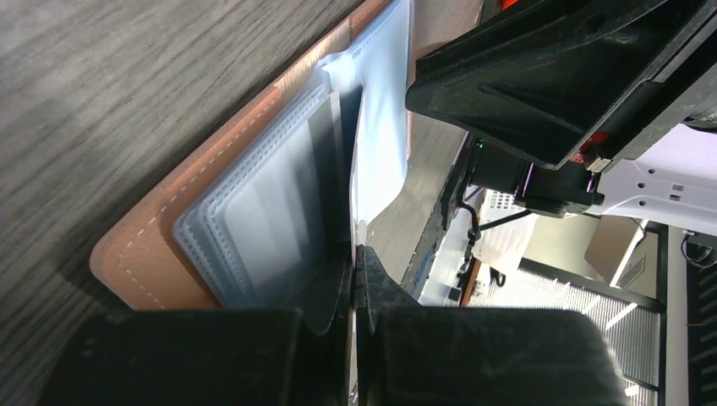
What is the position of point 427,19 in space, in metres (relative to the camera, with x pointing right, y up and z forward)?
(0.038, 0.101, 0.199)

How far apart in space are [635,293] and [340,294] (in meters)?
4.810

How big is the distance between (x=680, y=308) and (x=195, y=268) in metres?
4.470

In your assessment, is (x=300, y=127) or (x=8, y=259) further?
(x=300, y=127)

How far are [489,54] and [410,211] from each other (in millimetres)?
154

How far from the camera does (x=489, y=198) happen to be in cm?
78.6

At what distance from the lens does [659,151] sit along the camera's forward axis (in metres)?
0.374

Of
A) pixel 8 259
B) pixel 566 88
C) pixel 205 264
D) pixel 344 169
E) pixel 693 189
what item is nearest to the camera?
pixel 8 259

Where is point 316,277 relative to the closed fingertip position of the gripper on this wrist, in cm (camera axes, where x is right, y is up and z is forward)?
(-0.9, -0.2, -4.7)

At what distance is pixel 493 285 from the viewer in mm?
4320

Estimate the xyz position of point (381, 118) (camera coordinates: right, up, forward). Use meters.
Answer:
(0.010, 0.036, 0.157)

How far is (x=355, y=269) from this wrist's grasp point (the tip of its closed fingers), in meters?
0.037

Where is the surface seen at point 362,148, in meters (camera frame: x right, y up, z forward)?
(0.001, 0.022, 0.145)

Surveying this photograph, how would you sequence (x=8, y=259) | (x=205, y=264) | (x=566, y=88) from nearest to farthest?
1. (x=8, y=259)
2. (x=205, y=264)
3. (x=566, y=88)

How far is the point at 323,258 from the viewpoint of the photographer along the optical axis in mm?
137

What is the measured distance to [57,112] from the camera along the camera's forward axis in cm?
5.6

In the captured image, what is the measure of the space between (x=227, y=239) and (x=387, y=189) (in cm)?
11.3

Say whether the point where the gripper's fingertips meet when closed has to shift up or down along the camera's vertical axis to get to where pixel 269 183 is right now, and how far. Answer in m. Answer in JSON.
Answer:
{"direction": "up", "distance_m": 0.024}

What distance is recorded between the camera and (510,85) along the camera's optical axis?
16.2 centimetres

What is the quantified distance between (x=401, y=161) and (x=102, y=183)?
0.148 m

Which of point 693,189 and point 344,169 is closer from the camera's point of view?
point 344,169

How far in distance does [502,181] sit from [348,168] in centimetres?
35.4

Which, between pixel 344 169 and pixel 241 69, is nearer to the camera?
pixel 241 69

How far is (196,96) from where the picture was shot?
0.079 m

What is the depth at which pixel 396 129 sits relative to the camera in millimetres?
176

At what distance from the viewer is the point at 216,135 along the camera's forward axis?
3.30 inches

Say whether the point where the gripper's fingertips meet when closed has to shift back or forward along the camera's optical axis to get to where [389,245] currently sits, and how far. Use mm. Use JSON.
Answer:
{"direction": "forward", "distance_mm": 111}
